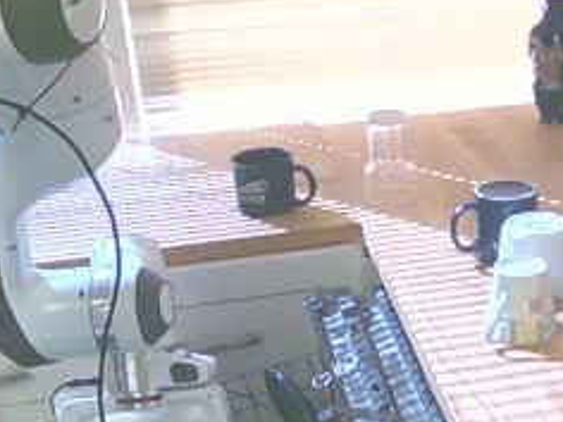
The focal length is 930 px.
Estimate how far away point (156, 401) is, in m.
1.073
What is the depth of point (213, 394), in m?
1.067
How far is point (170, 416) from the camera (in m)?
1.074
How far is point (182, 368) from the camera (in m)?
1.058
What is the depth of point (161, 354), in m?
1.063
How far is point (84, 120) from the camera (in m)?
0.819
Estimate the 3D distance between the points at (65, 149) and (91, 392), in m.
0.368
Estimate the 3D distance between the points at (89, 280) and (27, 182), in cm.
14.9
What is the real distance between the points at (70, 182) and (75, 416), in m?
0.337
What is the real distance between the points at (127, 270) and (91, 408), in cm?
20.0
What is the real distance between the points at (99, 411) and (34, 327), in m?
0.168
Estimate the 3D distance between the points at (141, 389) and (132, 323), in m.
0.124
